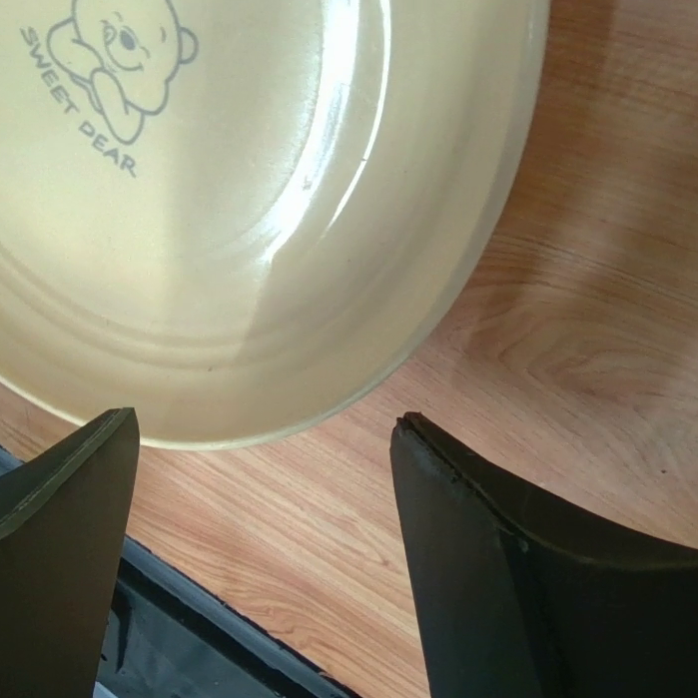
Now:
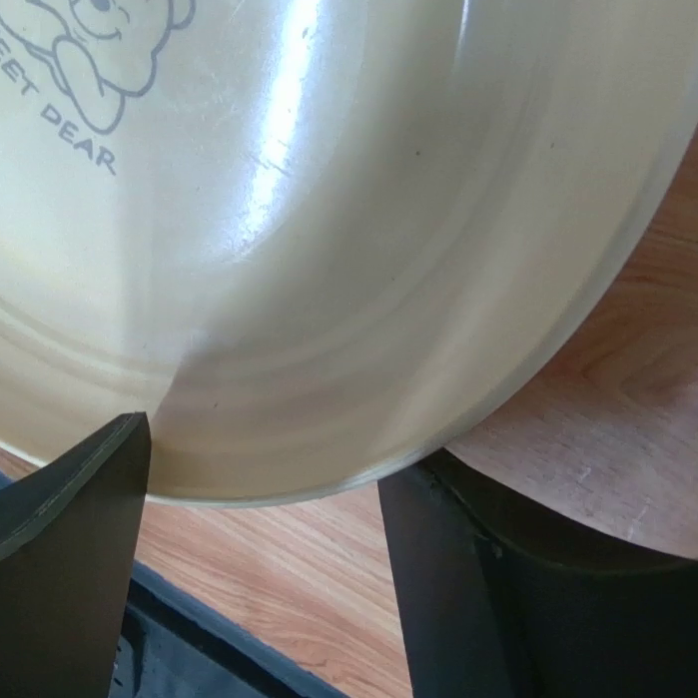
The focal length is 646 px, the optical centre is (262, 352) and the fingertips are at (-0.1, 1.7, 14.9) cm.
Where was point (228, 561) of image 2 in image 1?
[210, 533]
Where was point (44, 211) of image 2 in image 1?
[80, 212]
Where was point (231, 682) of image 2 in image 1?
[207, 654]
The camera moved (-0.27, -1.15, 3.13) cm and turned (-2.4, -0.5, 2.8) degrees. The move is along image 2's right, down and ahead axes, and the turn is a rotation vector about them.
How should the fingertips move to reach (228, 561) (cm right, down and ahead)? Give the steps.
Match in image 1: (210, 533)
Lens distortion: small
Without the rotation = (210, 533) rotated by (2.4, 0.5, -2.8) degrees = (224, 506)
Parallax in y = 506 − 561 = -55 px
Pixels from centre = 506 − 352 = 154 px
Depth = (focal length × move down − pixels from centre × move ahead) ÷ parallax = (646 × (-1.15) − 154 × 3.13) ÷ (-55) = (-742.9 − 482.02) ÷ (-55) = -1224.92 ÷ (-55) = 22.3 cm
Right of the camera = (x − centre x) × depth ÷ focal length = (228 − 262) × 22.3 ÷ 646 = -1.2 cm
Down from the camera = (y − centre y) × depth ÷ focal length = (561 − 352) × 22.3 ÷ 646 = 7.2 cm
From the fingertips = (right, down, depth) − fingertips = (-1.2, 7.2, 22.3) − (-0.1, 1.7, 14.9) = (-1.1, 5.5, 7.4) cm
Would closing now pinch that exact spot? no
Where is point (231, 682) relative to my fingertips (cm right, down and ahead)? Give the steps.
Match in image 1: (207, 654)
Lens distortion: small
Without the rotation = (207, 654) rotated by (2.4, 0.5, -2.8) degrees = (228, 624)
Parallax in y = 624 − 682 = -58 px
Pixels from centre = 624 − 352 = 272 px
Depth = (focal length × move down − pixels from centre × move ahead) ÷ parallax = (646 × (-1.15) − 272 × 3.13) ÷ (-58) = (-742.9 − 851.36) ÷ (-58) = -1594.26 ÷ (-58) = 27.5 cm
Right of the camera = (x − centre x) × depth ÷ focal length = (231 − 262) × 27.5 ÷ 646 = -1.3 cm
Down from the camera = (y − centre y) × depth ÷ focal length = (682 − 352) × 27.5 ÷ 646 = 14.0 cm
From the fingertips = (right, down, depth) − fingertips = (-1.3, 14.0, 27.5) − (-0.1, 1.7, 14.9) = (-1.2, 12.3, 12.6) cm
Would closing now pinch that exact spot? no
